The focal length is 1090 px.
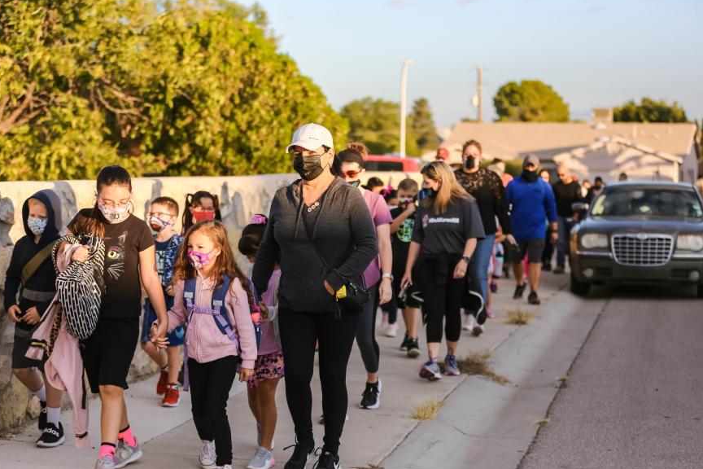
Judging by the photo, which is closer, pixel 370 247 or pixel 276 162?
pixel 370 247

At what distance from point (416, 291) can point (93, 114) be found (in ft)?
19.7

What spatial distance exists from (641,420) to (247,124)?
42.9 feet

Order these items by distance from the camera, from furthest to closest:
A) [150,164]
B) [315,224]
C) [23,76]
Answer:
1. [150,164]
2. [23,76]
3. [315,224]

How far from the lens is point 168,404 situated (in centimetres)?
785

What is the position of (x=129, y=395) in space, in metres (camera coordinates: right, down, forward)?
(-1.67, 1.21, 8.22)

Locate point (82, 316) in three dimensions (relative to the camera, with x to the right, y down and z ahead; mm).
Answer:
(-1438, 437, 5836)

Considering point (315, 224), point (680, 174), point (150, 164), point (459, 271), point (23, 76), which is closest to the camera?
point (315, 224)

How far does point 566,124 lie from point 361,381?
66.0 metres

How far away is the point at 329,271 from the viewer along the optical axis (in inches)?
234

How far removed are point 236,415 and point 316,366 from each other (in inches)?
81.4

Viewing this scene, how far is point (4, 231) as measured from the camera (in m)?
6.90

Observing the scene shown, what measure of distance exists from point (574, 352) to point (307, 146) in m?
6.12

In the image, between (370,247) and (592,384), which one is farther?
(592,384)

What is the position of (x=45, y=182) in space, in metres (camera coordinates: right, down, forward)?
(-2.08, -0.35, 7.42)

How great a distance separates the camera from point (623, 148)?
194 feet

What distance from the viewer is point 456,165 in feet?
49.9

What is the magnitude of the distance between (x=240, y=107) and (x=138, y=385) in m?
12.1

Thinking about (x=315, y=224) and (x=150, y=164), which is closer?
(x=315, y=224)

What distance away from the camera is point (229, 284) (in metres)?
6.00

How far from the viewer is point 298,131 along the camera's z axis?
598 centimetres

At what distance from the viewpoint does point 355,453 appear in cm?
673

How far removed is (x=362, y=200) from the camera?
6044mm
